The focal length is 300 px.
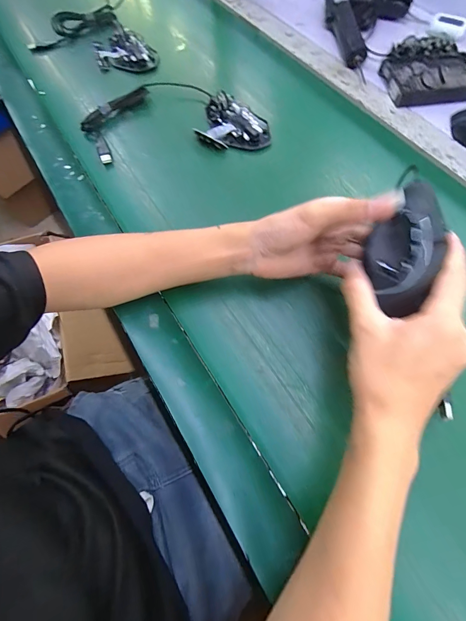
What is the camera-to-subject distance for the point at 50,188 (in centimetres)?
38.4

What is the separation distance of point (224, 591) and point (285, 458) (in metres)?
0.23

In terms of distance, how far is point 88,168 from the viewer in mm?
399

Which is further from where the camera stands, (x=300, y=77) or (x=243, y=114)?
(x=300, y=77)

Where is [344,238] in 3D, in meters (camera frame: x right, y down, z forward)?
(0.110, -0.074, 0.295)

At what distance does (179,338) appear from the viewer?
1.054ft

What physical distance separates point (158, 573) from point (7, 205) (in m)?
1.62

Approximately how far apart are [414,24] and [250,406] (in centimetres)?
71.1

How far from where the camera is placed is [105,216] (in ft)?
1.23

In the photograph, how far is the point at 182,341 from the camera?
1.049ft

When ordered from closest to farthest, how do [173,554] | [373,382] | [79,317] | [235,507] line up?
[373,382] < [235,507] < [173,554] < [79,317]

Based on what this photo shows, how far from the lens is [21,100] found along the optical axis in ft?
1.49

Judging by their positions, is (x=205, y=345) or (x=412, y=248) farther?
(x=205, y=345)

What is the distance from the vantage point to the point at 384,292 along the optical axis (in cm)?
23.0

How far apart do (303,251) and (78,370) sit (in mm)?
610

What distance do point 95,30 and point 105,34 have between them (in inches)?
1.32

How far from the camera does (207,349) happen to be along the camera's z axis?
31.7 centimetres

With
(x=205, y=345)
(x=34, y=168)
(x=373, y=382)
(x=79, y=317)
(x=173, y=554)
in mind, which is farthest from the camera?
(x=34, y=168)

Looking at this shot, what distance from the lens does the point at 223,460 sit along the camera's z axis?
0.928ft

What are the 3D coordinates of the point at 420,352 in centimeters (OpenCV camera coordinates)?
(12.3, 2.6, 20.6)

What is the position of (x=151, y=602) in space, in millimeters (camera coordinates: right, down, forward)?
(-81, 282, 331)

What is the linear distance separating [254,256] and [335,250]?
8.9cm

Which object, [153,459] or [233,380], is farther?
[153,459]
